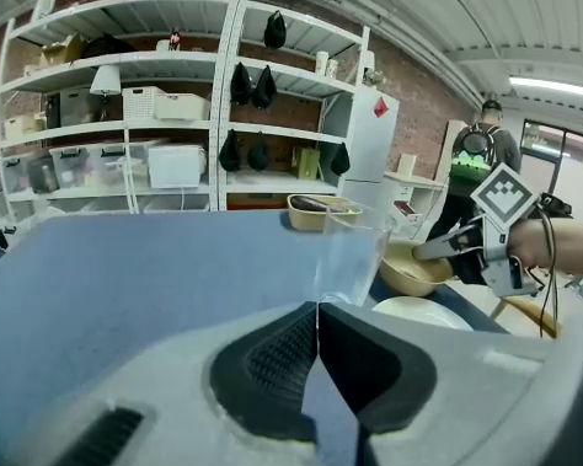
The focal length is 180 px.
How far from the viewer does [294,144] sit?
1806mm

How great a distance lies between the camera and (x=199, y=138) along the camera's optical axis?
1501 mm

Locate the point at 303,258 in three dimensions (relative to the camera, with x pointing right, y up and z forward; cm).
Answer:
(1.9, -4.3, 30.5)

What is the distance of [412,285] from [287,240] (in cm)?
22.4

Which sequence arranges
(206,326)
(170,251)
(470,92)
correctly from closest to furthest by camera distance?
(206,326), (170,251), (470,92)

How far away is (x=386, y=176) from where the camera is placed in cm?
200.0

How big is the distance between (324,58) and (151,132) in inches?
61.35

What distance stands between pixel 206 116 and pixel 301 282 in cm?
133.8

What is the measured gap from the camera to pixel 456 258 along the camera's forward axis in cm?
20.9

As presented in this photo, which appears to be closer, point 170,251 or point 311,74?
point 170,251

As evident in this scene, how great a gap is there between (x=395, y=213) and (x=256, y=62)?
6.665ft

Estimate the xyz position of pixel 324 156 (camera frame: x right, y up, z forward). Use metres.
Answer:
(0.322, 0.776, 1.765)

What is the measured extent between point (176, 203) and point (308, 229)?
3.938ft

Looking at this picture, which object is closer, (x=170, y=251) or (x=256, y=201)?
(x=170, y=251)

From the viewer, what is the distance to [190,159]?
3.339 feet

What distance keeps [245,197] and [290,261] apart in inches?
65.84

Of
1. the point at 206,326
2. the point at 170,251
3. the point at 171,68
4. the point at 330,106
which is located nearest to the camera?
the point at 206,326

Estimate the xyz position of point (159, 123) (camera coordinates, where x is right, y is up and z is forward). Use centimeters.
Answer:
(-81.7, 62.7, 90.1)

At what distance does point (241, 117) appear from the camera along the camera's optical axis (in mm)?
1565

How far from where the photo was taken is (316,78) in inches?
40.85

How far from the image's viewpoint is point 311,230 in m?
0.392

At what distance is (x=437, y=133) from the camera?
236.5 centimetres

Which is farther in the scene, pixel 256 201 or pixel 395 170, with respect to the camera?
pixel 395 170
